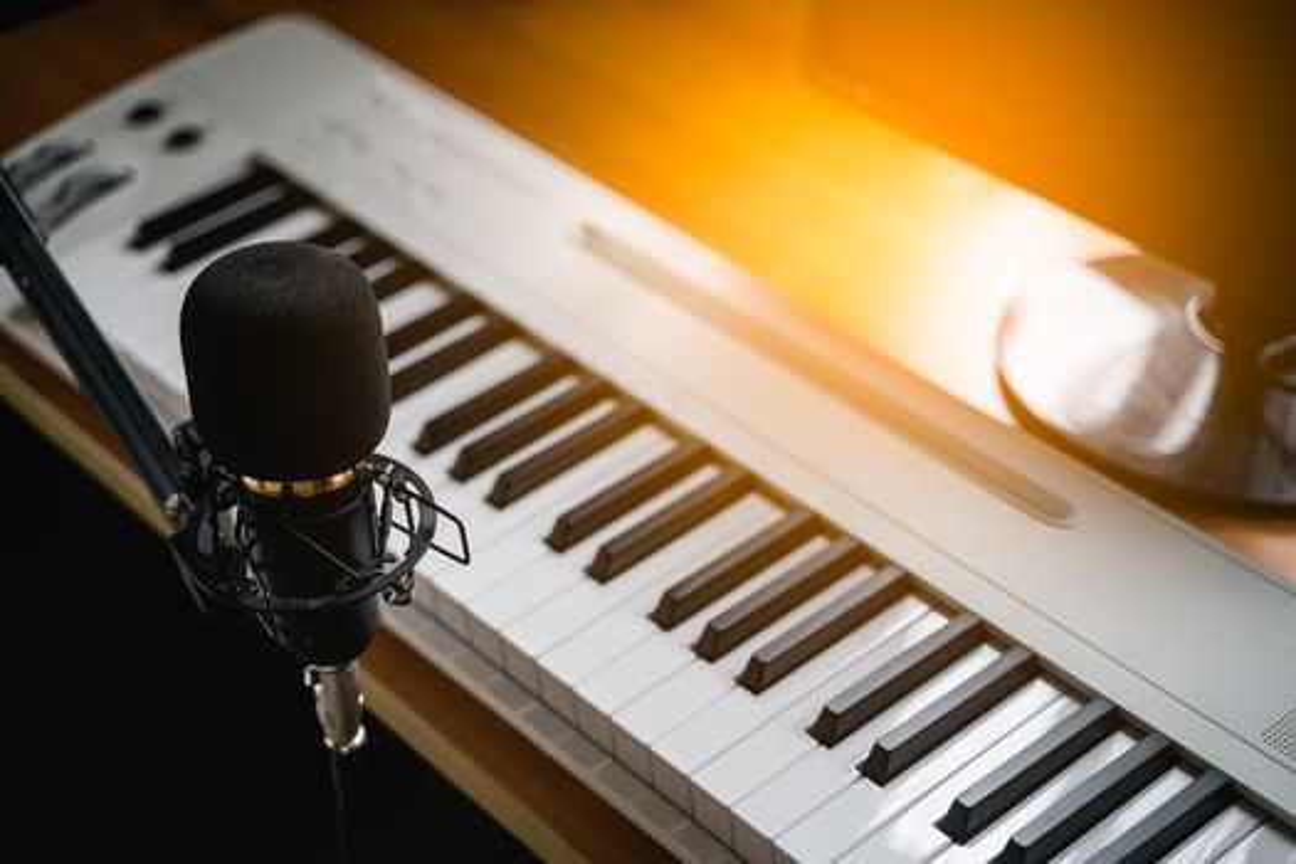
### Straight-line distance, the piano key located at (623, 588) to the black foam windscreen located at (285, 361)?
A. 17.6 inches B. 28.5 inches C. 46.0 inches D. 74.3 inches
A.

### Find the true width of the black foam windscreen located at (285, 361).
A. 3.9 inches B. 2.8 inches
B.

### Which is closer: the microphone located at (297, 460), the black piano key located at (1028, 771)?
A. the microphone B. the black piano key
A.

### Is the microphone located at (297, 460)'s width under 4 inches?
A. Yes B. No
A.

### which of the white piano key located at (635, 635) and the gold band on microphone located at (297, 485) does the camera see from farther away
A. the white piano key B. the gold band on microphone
A.

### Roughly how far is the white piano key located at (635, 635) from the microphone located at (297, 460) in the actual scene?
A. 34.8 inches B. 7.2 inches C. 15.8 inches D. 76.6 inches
C.

